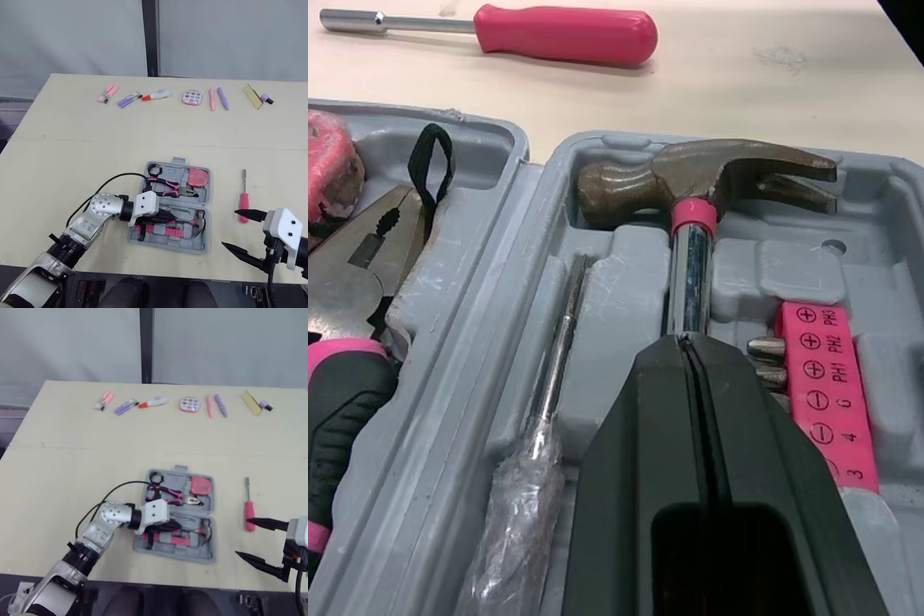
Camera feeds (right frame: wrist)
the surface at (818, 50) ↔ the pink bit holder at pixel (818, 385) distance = 0.21 metres
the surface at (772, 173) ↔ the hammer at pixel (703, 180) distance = 0.02 metres
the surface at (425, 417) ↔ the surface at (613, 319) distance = 0.05 metres
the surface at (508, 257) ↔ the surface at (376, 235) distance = 0.04 metres
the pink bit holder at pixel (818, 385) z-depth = 0.11 metres
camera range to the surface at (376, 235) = 0.14 metres
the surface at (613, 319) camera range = 0.12 metres
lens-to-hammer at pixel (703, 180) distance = 0.14 metres
